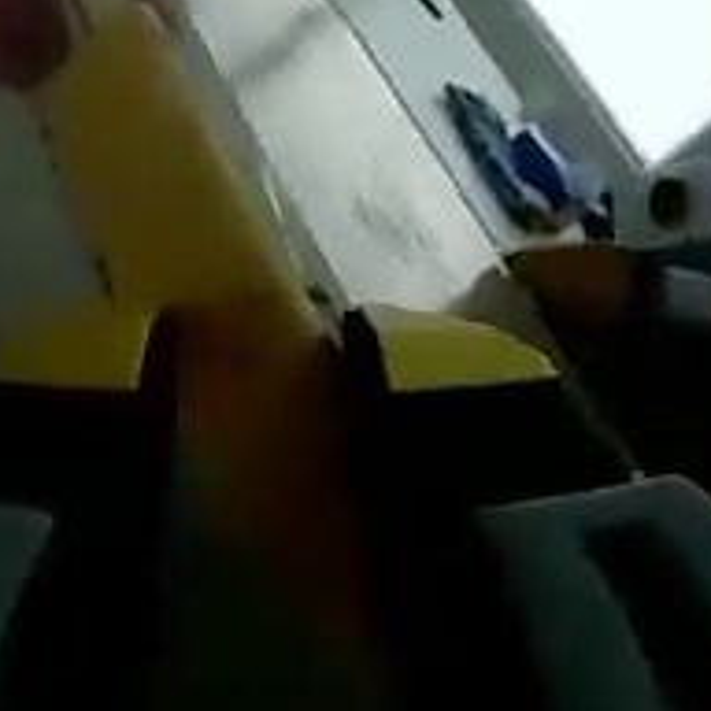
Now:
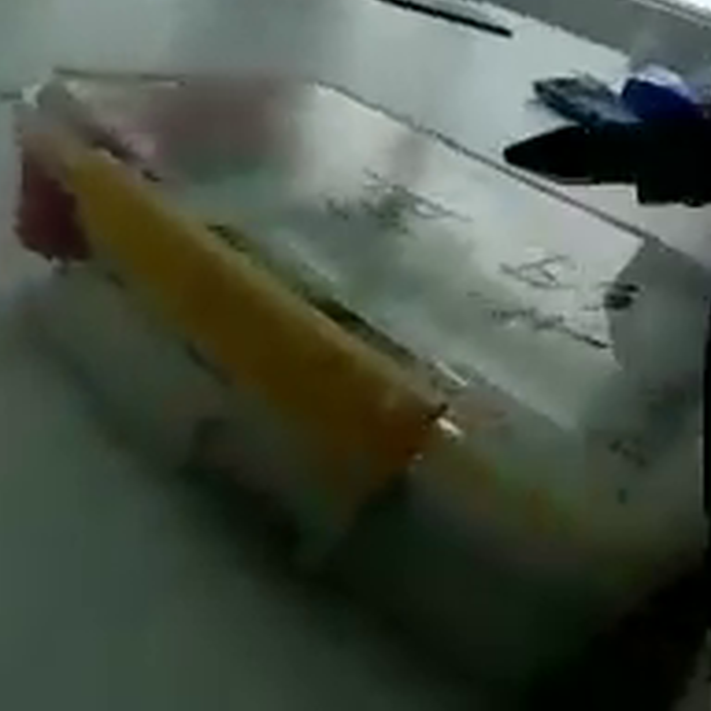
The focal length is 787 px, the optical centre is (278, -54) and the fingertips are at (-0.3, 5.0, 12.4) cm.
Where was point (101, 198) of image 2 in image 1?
[111, 59]
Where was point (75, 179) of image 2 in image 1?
[95, 26]
